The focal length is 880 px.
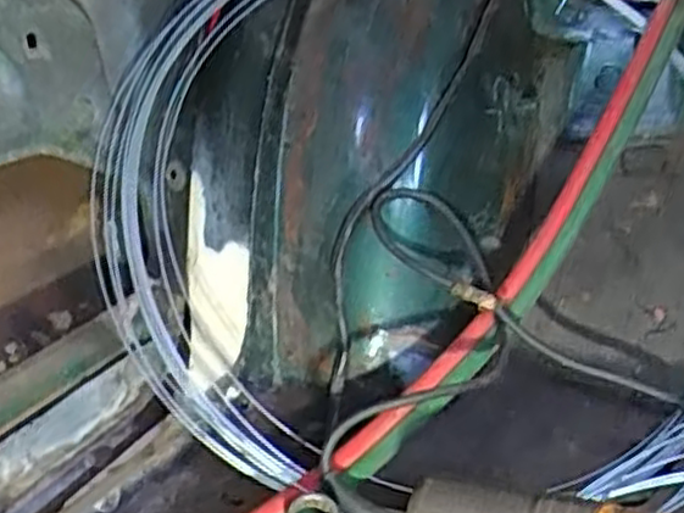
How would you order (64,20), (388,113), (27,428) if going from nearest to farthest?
1. (27,428)
2. (64,20)
3. (388,113)

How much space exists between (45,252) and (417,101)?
0.330 meters

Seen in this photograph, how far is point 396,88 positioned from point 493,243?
15.3cm

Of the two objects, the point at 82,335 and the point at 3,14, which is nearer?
the point at 3,14

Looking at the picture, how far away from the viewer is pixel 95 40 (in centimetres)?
65.6

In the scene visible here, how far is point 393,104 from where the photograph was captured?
2.242 ft

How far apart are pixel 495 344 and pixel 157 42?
0.362 m

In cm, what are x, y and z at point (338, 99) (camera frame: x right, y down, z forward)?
(-0.2, -12.8, 73.4)

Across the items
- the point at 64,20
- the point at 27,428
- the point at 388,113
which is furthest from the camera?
the point at 388,113

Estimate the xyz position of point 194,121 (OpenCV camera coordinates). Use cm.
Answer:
(-12.5, -11.4, 76.8)

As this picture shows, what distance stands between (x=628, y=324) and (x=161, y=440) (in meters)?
0.370

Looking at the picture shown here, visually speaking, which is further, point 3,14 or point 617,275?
point 617,275

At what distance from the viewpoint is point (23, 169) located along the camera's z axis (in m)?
0.696

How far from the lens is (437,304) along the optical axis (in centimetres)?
65.3

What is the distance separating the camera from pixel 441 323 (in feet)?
2.164

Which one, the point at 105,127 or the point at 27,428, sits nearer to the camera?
the point at 27,428

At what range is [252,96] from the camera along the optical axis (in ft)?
2.480

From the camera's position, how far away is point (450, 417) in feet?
2.283

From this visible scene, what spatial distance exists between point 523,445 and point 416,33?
38.6cm

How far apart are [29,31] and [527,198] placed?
1.330 feet

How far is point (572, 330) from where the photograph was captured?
0.700 meters

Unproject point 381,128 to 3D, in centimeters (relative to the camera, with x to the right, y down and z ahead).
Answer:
(3.1, -10.0, 70.6)

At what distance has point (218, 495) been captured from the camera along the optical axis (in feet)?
1.882
